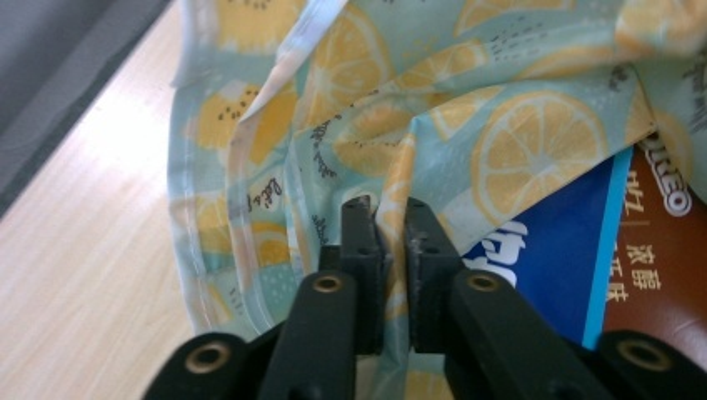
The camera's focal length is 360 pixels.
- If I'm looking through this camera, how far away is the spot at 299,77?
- About 13.9 cm
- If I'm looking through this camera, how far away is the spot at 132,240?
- About 25.2 cm
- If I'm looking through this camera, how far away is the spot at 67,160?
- About 29.2 cm
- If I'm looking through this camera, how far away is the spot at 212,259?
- About 16.8 cm
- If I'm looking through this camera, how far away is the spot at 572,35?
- About 13.4 cm
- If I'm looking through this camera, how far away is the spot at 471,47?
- About 14.7 cm
